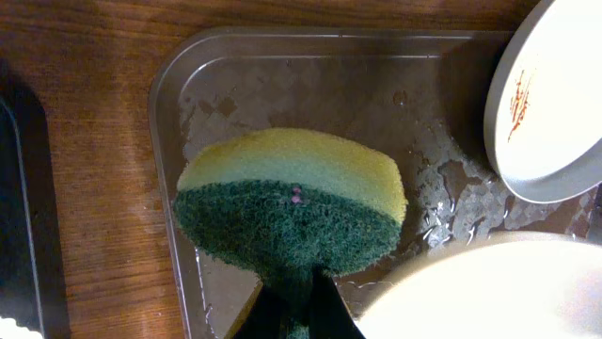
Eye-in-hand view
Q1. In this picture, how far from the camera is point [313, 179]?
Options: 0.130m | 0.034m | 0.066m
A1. 0.066m

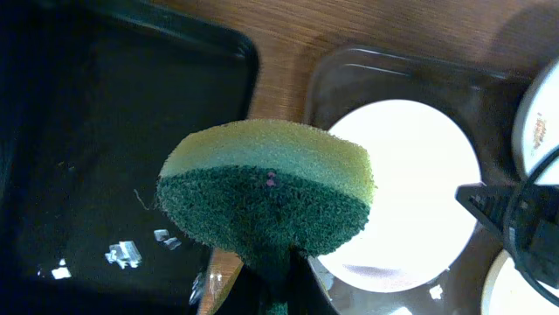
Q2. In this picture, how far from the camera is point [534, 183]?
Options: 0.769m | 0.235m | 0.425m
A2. 0.235m

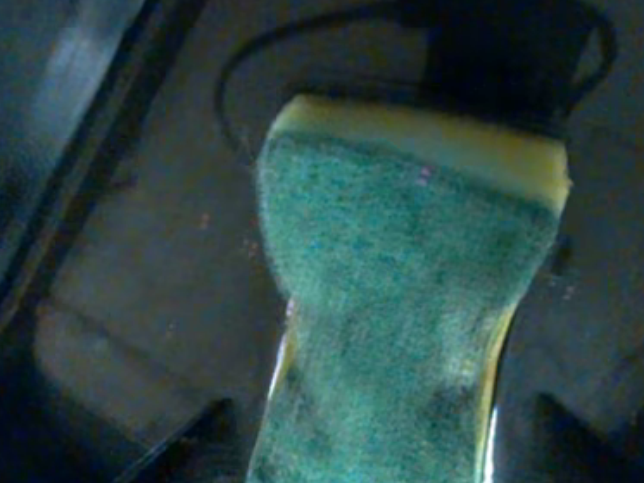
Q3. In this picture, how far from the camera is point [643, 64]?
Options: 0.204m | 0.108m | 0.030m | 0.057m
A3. 0.108m

